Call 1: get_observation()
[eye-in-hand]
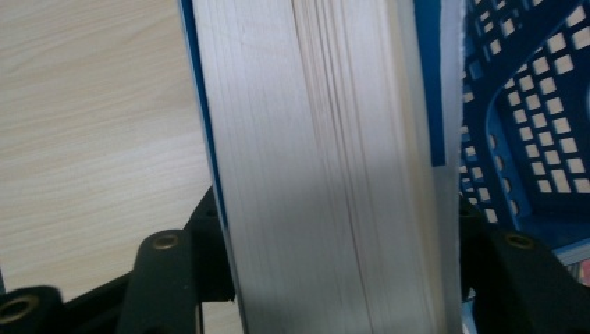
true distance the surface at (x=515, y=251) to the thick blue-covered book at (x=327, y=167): 4.9 cm
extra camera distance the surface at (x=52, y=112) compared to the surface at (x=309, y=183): 22.5 cm
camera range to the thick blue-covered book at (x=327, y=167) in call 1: 6.7 cm
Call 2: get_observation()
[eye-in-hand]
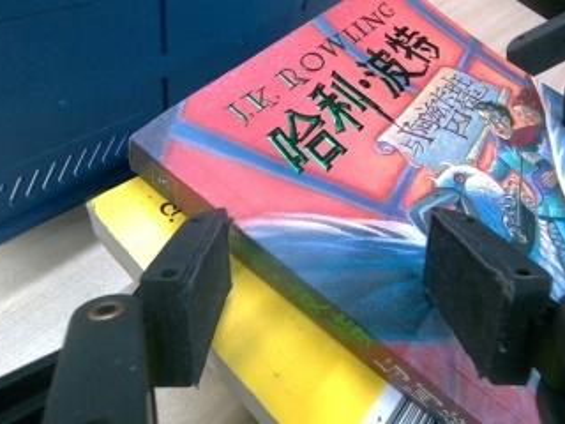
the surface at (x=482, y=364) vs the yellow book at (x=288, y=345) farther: The yellow book at (x=288, y=345)
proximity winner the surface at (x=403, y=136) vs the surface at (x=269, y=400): The surface at (x=269, y=400)
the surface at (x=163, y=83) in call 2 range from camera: 16.3 cm
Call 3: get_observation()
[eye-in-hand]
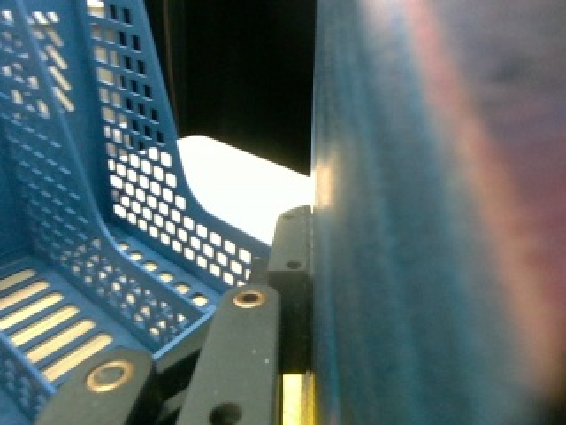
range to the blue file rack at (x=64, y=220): 32.2 cm
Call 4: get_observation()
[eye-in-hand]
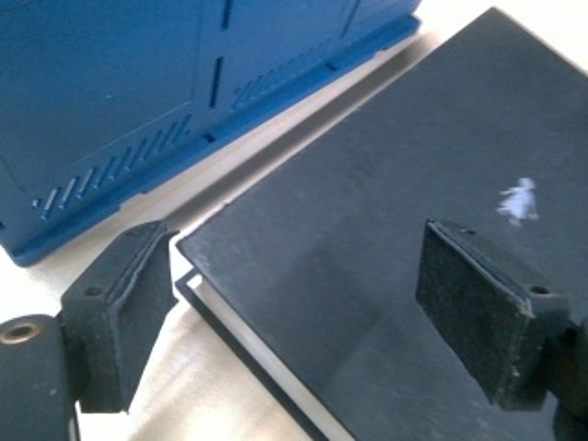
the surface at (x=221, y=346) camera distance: 13.6 cm
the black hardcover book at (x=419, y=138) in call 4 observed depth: 15.4 cm
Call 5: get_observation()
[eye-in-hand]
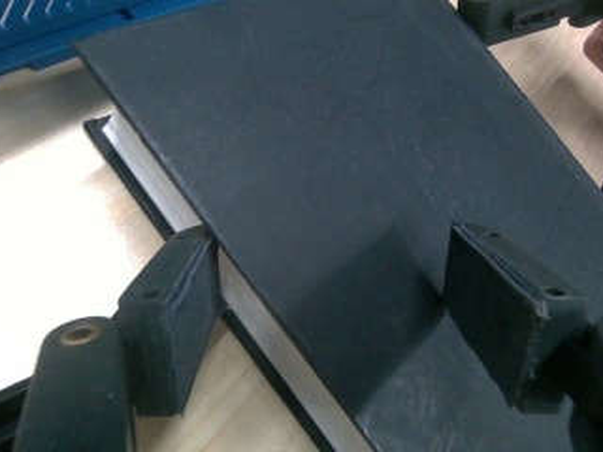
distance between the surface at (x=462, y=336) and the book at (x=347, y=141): 5.5 cm
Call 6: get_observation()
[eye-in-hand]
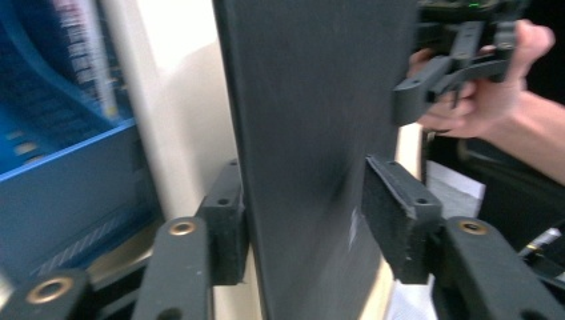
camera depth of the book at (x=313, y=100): 8.1 cm
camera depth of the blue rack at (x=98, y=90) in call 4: 10.0 cm
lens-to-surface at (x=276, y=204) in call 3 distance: 54.9 cm
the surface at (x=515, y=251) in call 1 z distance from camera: 7.1 cm
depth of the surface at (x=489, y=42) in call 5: 17.1 cm
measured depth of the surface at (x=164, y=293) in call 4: 9.6 cm
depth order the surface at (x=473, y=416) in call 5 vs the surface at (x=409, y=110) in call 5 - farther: The surface at (x=409, y=110) in call 5
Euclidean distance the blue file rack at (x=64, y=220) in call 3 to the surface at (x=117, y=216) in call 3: 10.9 cm
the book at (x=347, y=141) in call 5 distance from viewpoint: 10.6 cm
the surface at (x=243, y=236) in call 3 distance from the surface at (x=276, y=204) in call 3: 22.8 cm
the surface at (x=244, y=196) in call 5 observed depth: 8.9 cm
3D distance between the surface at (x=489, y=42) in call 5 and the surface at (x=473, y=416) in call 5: 14.9 cm
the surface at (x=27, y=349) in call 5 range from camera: 10.0 cm
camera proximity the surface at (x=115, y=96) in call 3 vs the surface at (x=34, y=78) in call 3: The surface at (x=34, y=78) in call 3
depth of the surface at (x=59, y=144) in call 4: 10.3 cm
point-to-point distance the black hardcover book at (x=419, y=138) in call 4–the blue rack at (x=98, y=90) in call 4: 11.2 cm
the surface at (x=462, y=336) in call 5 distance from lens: 9.7 cm
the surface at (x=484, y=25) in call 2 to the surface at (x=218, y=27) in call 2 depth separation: 21.5 cm
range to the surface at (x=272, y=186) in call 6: 7.3 cm
